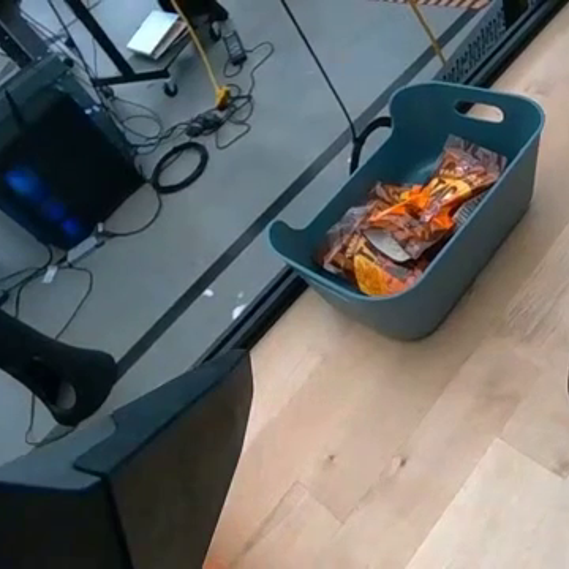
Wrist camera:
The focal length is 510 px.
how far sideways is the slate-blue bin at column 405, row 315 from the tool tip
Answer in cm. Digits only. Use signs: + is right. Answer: +2.1
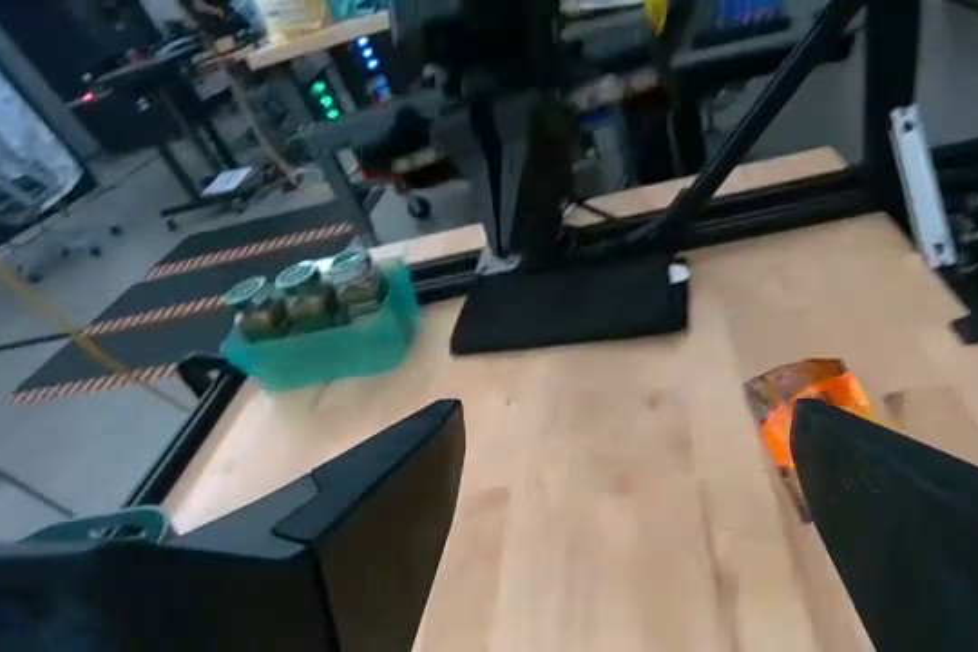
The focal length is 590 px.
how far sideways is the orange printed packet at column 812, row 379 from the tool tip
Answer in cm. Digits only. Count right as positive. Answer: +16.9
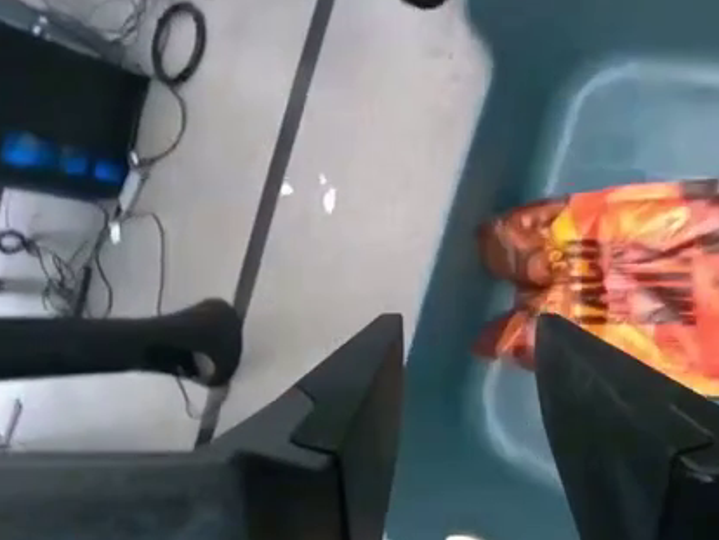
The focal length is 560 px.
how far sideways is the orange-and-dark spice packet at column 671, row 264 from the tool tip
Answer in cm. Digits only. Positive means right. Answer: +7.6
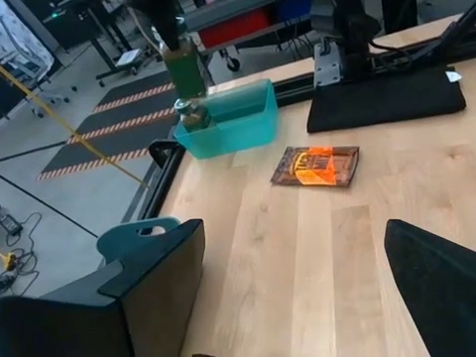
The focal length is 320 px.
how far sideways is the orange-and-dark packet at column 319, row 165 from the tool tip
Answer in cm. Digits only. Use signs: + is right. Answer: +6.8
